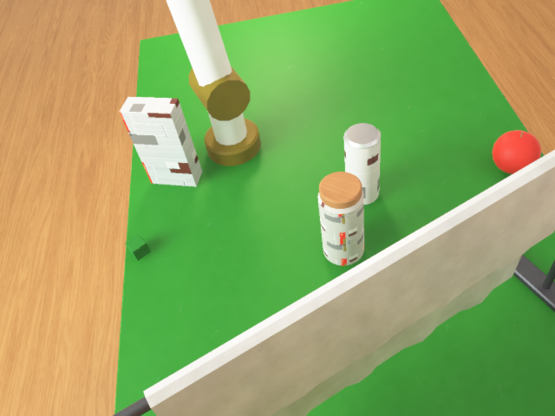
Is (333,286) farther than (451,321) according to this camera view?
No

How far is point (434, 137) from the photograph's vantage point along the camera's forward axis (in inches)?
36.76

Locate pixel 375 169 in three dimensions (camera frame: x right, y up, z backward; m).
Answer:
(0.146, 0.058, -0.796)

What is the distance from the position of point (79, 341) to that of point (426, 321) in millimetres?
1468

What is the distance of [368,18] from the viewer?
120.3cm

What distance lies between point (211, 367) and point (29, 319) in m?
1.700

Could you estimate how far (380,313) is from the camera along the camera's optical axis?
0.454 m

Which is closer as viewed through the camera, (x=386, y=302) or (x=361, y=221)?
(x=386, y=302)

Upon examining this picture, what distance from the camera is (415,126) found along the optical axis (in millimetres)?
957

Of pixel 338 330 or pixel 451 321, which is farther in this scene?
pixel 451 321

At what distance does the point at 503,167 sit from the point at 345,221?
0.310 meters

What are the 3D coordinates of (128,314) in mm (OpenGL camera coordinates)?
(-218, -156, -778)

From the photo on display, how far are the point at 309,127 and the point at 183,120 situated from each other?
0.252m

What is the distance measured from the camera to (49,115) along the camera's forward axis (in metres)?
2.586

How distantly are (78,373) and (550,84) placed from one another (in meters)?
2.174

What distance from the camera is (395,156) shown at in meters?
0.916

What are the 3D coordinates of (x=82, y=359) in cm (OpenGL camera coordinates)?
(-62.9, -48.9, -171.5)

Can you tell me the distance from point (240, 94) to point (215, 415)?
557 mm

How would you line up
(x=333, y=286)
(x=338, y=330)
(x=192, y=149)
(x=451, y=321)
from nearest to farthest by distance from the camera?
(x=333, y=286) → (x=338, y=330) → (x=451, y=321) → (x=192, y=149)

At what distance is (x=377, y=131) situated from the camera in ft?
2.518

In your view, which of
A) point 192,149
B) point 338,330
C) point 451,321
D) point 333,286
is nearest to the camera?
point 333,286

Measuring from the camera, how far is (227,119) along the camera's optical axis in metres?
0.874

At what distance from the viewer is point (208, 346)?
72.9cm
